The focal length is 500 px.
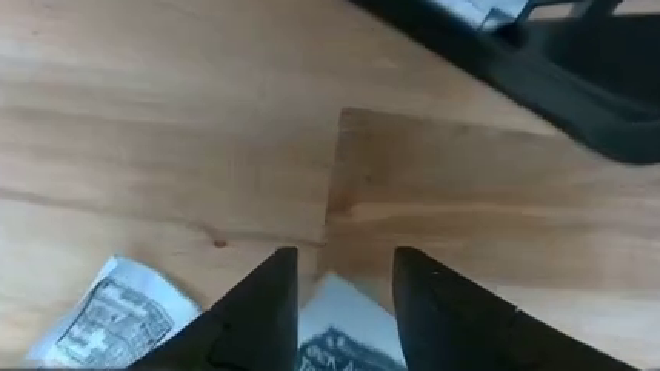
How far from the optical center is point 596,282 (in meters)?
0.12

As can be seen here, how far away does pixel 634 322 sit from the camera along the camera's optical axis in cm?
12.0

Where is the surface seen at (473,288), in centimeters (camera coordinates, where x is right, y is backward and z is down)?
(2.4, -8.4, 1.7)

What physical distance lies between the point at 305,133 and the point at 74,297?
0.07m

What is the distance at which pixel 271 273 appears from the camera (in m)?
0.09

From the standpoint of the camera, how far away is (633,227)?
0.378 ft

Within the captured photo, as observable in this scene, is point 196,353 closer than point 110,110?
Yes

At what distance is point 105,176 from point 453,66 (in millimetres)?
83

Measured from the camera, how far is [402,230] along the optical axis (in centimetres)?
11.6

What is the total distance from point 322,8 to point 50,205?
78 mm

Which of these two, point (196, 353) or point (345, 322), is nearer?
point (196, 353)

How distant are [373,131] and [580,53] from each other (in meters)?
0.05

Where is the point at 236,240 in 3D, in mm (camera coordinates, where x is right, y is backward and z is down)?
(-22, -117, 13)

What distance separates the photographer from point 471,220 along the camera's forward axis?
0.12 meters

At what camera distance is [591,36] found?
7.6cm

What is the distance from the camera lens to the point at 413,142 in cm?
11.2

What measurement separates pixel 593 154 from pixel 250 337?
8.7cm

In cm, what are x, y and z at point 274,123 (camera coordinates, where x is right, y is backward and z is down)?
(-1.3, -11.1, -1.4)

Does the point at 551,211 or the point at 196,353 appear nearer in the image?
the point at 196,353

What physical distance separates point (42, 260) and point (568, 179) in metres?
0.12

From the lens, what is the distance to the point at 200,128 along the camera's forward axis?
11.2 cm
